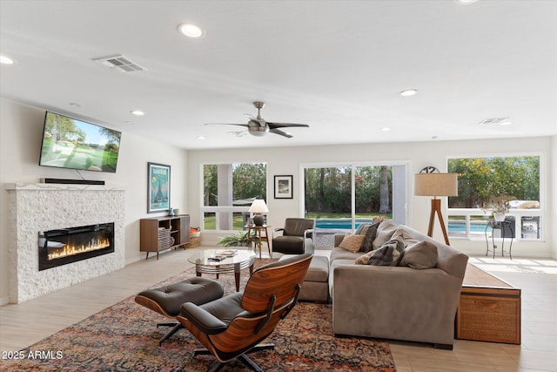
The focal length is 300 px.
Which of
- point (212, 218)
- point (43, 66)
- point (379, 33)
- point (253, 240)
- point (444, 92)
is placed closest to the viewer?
point (379, 33)

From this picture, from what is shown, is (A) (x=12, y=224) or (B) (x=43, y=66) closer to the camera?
(B) (x=43, y=66)

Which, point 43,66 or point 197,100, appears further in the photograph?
point 197,100

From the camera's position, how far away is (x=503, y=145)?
6.31 meters

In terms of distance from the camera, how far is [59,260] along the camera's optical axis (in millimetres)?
4227

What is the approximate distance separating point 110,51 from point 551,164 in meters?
7.88

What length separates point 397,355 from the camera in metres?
2.48

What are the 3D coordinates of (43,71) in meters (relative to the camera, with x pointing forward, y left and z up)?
(2.79, 2.19, 1.06)

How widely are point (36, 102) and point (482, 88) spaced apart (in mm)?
5286

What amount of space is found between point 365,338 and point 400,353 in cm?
32

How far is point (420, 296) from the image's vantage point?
8.33 ft

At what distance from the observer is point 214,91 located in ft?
10.9

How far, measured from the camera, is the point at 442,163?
657 centimetres

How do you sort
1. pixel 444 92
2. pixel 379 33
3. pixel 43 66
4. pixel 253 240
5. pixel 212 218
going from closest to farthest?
1. pixel 379 33
2. pixel 43 66
3. pixel 444 92
4. pixel 253 240
5. pixel 212 218

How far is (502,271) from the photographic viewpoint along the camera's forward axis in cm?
500

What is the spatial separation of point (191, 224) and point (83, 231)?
331 cm

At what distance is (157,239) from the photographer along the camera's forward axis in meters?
5.95

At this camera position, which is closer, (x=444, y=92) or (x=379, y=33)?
(x=379, y=33)

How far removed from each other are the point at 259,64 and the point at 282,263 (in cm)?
172

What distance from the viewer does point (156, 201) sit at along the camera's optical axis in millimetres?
6559

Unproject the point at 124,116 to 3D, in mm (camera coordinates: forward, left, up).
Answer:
(4445, 2298, 1036)

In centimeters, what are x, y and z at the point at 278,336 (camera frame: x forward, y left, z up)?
(280, 0, -141)

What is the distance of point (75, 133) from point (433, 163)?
267 inches
